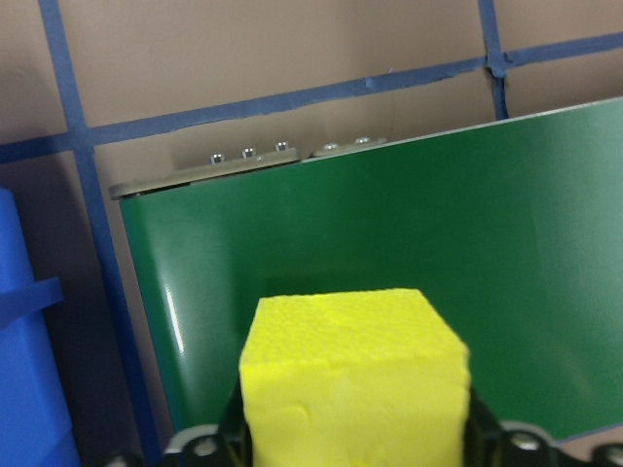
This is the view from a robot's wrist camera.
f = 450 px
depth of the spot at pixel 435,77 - 0.26 m
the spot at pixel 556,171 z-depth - 0.20 m
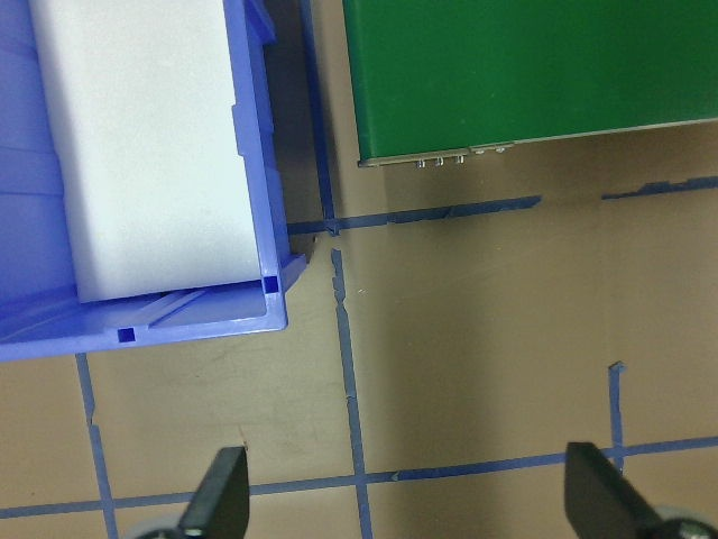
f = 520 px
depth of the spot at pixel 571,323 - 0.46 m
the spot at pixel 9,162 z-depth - 0.37 m
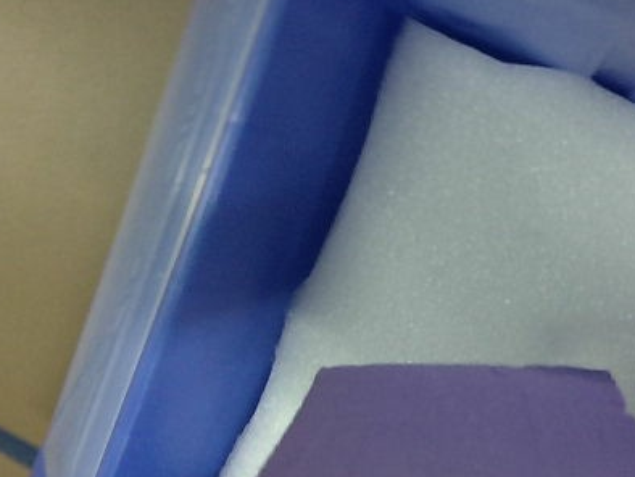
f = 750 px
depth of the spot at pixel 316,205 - 0.20 m
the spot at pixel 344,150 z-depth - 0.20 m
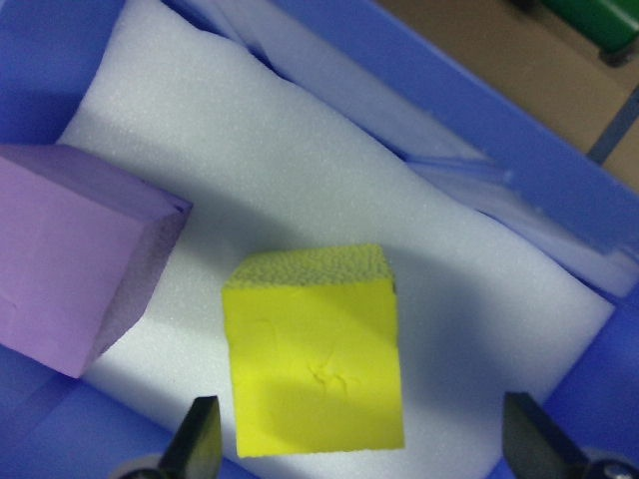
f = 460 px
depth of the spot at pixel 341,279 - 0.16 m
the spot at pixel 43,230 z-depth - 0.15 m
